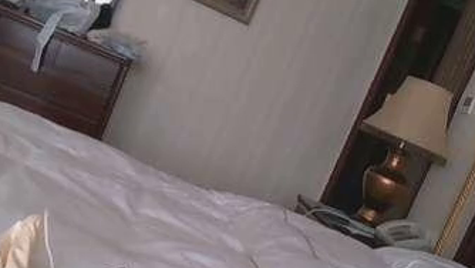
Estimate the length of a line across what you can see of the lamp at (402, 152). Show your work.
Real size ≈ 58.2 cm
Edge pixels: (399, 199), (409, 77)
Size in the image = √((409 − 399)² + (199 − 77)²) = 122 px
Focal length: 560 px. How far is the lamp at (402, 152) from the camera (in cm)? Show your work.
Depth = focal length × real size ÷ size in the image = 560 × 58.2 ÷ 122 = 267.1 cm
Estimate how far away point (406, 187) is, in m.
2.67
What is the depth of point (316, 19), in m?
3.85
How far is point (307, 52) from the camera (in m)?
3.88
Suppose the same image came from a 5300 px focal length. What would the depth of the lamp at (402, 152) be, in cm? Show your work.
Depth = focal length × real size ÷ size in the image = 5300 × 58.2 ÷ 122 = 2528.4 cm
